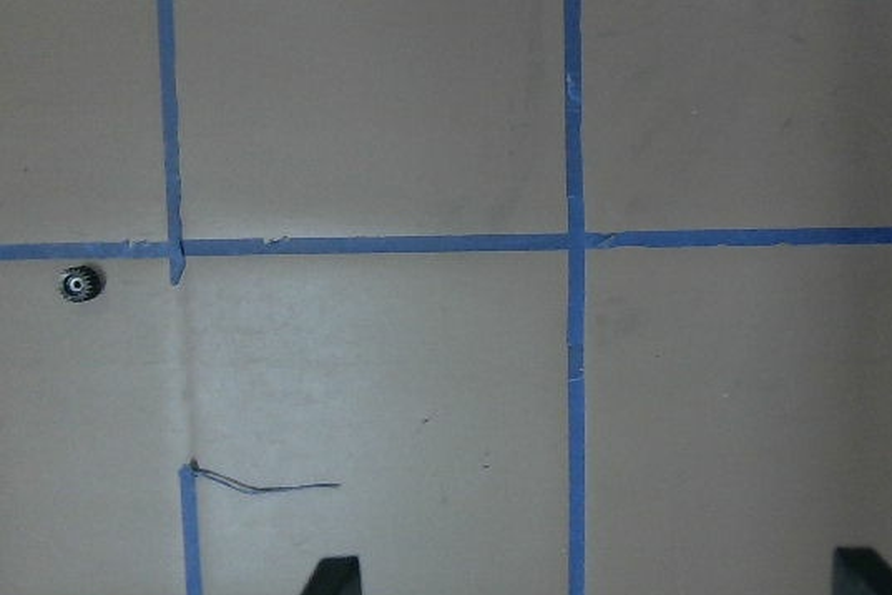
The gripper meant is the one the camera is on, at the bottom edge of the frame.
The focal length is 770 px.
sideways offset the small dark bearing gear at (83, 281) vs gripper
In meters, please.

Left: 0.290 meters

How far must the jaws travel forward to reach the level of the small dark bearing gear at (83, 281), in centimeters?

31.8 centimeters

